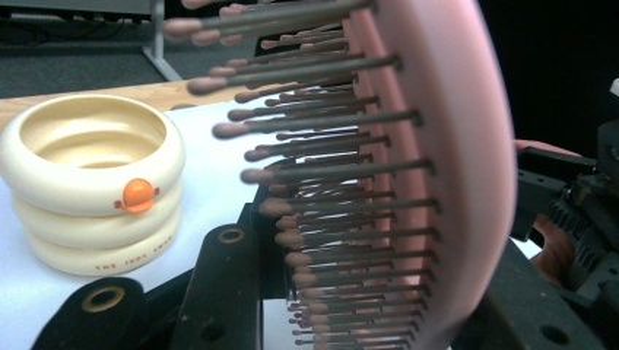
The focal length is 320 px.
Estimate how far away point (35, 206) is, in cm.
18.1
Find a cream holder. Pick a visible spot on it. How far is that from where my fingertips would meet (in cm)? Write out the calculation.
Where the fingertips would meet: at (336, 196), depth ≈ 11.4 cm
Cream holder: at (94, 149), depth ≈ 24.3 cm
Ahead = object depth − fingertip depth = 24.3 − 11.4 = 12.9 cm
Right of the fingertips ≈ -17.6 cm
Down from the fingertips ≈ -2.7 cm
Distance = √(ahead² + right² + down²) = √(12.9² + (-17.6)² + (-2.7)²) = 22.0 cm
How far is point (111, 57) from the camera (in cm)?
161.3
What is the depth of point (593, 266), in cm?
14.0
